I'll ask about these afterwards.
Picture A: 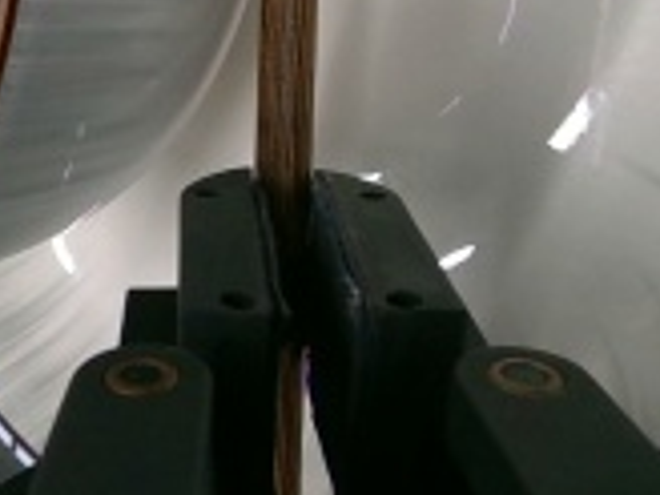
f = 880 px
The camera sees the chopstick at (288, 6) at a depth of 93 millimetres.
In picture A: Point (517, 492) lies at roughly 63 millimetres from the camera.
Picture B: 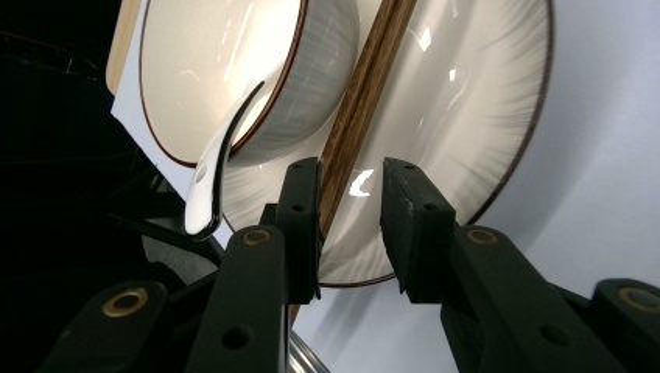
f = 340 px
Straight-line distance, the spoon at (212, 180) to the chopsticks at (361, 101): 63 millimetres.
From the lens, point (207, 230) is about 101 millimetres away.
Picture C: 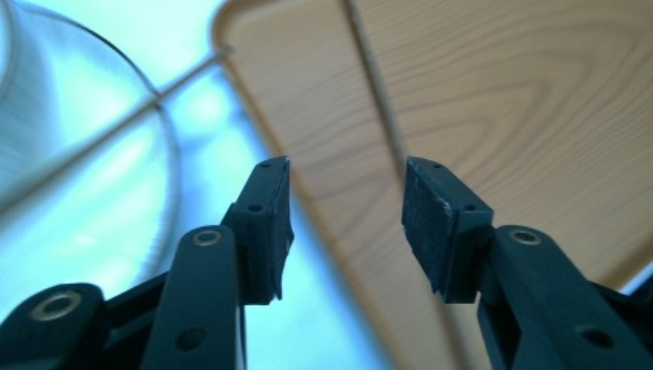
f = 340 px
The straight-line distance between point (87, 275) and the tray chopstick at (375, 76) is 189 millimetres.
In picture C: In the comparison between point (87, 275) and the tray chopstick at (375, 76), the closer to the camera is point (87, 275).
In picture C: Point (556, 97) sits 235 millimetres from the camera.
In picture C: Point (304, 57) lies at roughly 207 millimetres from the camera.
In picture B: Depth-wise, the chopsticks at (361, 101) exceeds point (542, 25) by 28 millimetres.
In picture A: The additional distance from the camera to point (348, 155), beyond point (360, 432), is 58 millimetres.
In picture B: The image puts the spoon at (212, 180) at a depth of 105 millimetres.
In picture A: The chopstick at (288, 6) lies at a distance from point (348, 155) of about 46 millimetres.
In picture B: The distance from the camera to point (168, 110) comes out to 163 millimetres.
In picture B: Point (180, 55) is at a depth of 172 millimetres.
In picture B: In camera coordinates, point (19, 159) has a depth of 1032 millimetres.
